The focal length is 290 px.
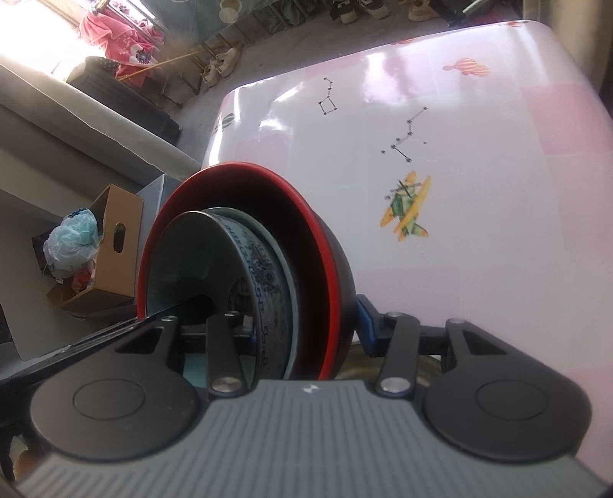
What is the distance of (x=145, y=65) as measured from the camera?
166.2 cm

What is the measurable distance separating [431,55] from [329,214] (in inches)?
10.52

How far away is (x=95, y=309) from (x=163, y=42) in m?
2.050

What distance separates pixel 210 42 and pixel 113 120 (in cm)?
116.8

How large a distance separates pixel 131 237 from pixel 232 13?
4.970 ft

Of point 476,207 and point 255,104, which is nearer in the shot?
point 476,207

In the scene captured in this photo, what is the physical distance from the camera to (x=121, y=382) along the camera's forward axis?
5.0 centimetres

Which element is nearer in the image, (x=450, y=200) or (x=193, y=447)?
(x=193, y=447)

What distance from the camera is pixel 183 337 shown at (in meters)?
0.087

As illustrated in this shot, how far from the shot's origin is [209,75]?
1.599m

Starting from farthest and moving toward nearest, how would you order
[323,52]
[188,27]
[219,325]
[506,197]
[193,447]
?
[188,27] > [323,52] > [506,197] > [219,325] > [193,447]

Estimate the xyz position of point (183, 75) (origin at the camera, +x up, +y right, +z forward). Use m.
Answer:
(1.247, -1.001, 1.797)

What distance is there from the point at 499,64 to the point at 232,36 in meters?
1.896

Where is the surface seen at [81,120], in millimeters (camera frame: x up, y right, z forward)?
(443, -877, 754)

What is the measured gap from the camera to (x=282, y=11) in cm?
128.2

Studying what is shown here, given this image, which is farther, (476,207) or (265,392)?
(476,207)

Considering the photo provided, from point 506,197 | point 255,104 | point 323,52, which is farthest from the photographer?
point 323,52

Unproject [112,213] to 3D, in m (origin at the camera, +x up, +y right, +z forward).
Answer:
(0.064, -0.540, 0.635)

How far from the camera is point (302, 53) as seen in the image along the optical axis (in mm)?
1230

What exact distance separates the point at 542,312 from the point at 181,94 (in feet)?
7.712

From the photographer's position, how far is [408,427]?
0.144 feet

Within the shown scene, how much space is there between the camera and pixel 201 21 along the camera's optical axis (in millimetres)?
1379

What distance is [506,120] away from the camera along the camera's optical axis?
0.793 ft
